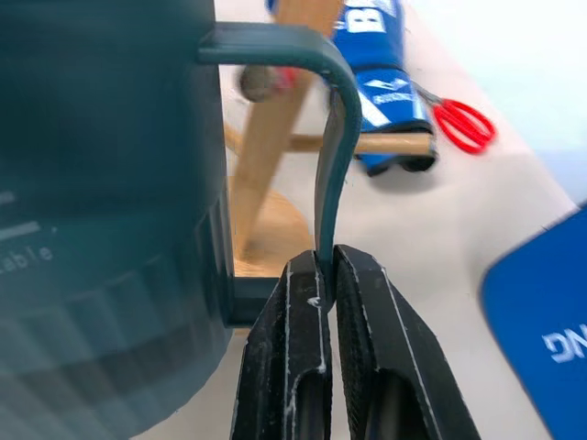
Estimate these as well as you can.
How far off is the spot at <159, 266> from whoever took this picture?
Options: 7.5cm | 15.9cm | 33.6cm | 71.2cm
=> 7.5cm
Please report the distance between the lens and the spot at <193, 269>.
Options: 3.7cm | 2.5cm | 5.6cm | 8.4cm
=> 8.4cm
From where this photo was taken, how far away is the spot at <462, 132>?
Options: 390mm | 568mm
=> 390mm
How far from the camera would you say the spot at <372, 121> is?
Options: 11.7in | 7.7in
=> 11.7in
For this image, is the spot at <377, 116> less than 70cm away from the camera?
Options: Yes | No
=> Yes
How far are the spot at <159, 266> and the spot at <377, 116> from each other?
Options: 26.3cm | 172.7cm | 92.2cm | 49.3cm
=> 26.3cm
